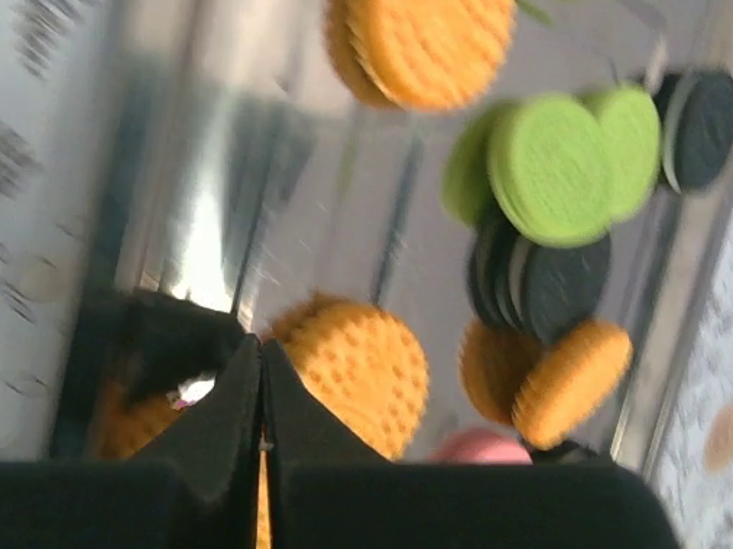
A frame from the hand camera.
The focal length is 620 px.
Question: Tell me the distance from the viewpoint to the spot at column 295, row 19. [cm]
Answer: about 14.5 cm

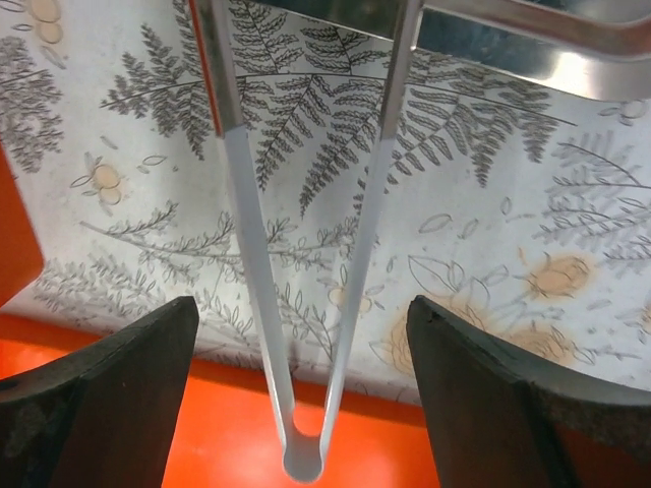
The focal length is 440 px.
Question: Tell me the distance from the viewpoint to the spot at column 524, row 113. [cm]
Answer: about 15.1 cm

